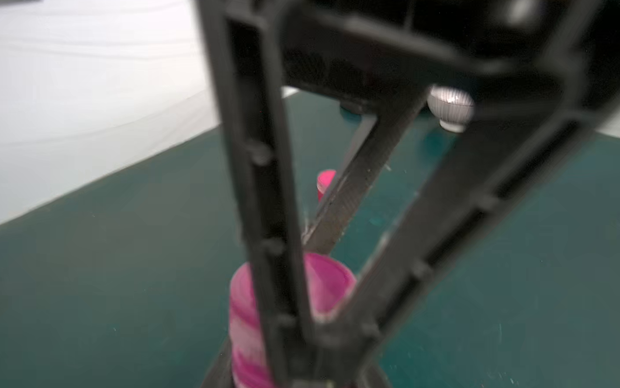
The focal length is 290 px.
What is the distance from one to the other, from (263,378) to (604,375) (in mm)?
278

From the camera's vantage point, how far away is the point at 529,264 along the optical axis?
0.29 metres

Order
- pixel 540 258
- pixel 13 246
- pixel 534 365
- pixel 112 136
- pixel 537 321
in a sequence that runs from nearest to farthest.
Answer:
pixel 534 365, pixel 537 321, pixel 540 258, pixel 13 246, pixel 112 136

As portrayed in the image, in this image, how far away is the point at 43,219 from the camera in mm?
377

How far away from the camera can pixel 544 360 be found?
230 millimetres

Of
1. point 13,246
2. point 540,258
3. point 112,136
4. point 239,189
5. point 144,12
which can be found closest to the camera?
point 239,189

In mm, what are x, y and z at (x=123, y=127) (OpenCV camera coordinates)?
(-295, -99, 448)

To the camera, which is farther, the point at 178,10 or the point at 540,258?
the point at 178,10

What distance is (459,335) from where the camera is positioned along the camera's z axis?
0.24 m

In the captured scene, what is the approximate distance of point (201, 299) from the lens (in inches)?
10.95

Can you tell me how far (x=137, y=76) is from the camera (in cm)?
43.8

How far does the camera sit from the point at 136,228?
0.35 m

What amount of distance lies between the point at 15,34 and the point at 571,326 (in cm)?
62.6

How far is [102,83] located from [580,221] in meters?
0.62

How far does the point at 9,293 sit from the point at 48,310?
61mm

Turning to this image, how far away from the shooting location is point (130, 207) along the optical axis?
387 millimetres

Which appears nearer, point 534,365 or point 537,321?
point 534,365

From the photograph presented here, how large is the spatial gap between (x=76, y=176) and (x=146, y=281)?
0.24 metres

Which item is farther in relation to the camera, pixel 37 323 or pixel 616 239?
pixel 616 239

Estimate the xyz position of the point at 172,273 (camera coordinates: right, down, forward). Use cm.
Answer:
(-14.4, 7.7, 30.3)

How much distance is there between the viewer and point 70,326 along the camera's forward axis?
261mm

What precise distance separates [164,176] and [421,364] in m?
0.40

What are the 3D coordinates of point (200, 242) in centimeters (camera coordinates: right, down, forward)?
(-12.6, 5.1, 33.4)
